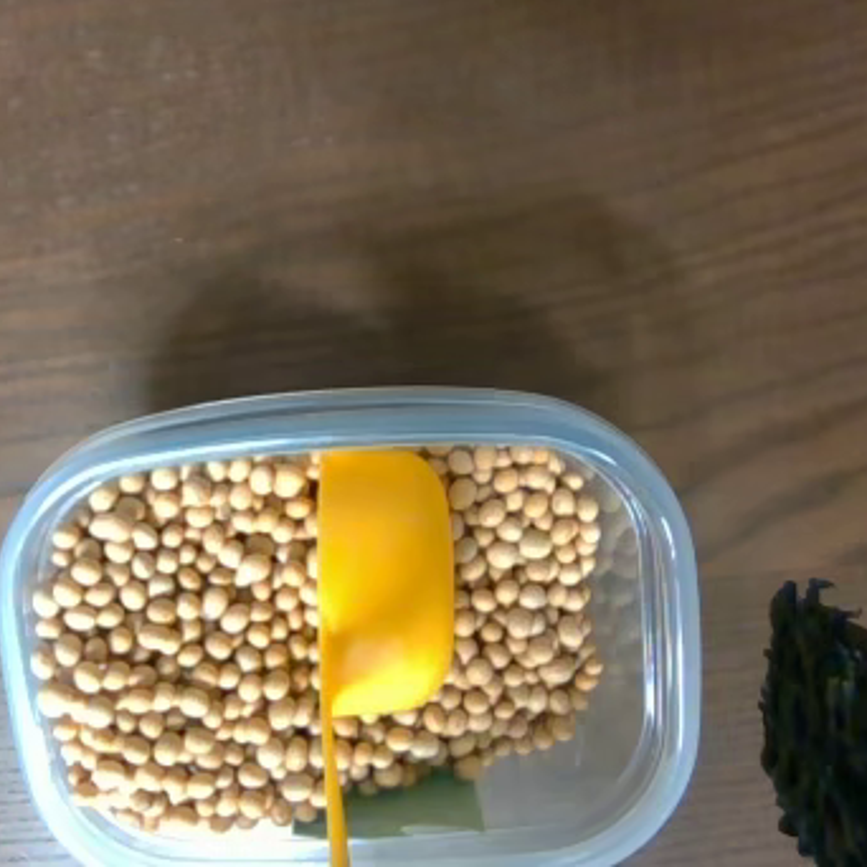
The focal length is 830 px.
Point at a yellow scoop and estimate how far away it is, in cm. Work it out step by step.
Pixel: (386, 510)
Endpoints: (320, 659), (449, 657)
Size in pixels = √((449 - 320)² + (659 - 657)²) = 129 px
True size ≈ 3.1 cm
Distance from the camera = focal length × true size / size in pixels = 830 × 3.1 / 129 = 19.9 cm
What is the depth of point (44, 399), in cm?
25.8
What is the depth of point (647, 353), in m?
0.249
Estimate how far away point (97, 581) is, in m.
0.196
